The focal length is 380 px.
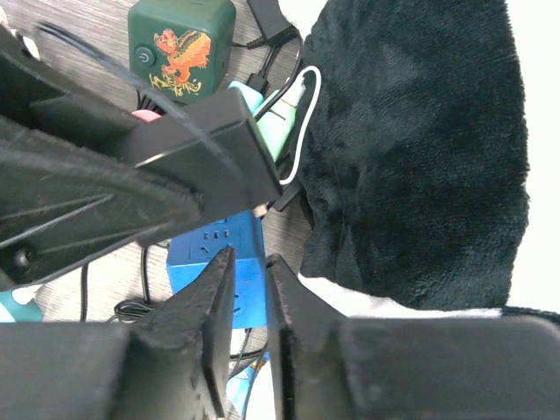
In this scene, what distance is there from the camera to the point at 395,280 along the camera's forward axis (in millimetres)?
152

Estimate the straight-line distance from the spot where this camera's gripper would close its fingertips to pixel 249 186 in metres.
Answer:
0.033

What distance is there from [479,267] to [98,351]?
124mm

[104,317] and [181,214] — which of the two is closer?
[181,214]

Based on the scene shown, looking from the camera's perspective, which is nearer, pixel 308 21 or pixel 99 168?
pixel 99 168

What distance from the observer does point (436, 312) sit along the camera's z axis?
0.150 meters

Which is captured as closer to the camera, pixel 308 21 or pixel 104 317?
pixel 308 21

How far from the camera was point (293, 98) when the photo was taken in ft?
0.798

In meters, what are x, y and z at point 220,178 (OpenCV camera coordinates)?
(-0.025, -0.013, 0.156)

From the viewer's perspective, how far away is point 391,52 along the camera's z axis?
5.94 inches

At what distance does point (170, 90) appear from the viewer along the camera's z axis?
24.7 centimetres

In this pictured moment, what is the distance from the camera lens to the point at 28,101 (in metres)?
0.148

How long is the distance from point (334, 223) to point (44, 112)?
151 millimetres

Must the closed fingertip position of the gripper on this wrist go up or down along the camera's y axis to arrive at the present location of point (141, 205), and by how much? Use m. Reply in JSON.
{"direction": "up", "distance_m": 0.022}

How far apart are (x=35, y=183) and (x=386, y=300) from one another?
0.141 m

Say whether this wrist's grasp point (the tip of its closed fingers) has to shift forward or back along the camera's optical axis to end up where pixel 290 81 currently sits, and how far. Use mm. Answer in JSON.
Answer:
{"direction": "forward", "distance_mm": 91}

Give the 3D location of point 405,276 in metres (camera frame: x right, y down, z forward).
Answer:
(0.048, 0.025, 0.147)

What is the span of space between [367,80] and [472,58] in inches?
1.64

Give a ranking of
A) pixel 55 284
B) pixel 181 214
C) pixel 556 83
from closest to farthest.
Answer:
pixel 556 83, pixel 181 214, pixel 55 284

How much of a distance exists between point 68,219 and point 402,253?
0.129 meters

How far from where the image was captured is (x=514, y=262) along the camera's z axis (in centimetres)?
12.5

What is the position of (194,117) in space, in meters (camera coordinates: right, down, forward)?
(-0.035, -0.037, 0.152)

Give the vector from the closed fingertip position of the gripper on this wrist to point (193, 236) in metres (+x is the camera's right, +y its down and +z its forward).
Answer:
(-0.042, -0.003, 0.089)

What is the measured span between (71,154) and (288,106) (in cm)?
15.0

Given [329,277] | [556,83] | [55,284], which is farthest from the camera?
[55,284]

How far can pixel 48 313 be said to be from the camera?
0.936 ft

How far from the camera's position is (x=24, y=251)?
5.39 inches
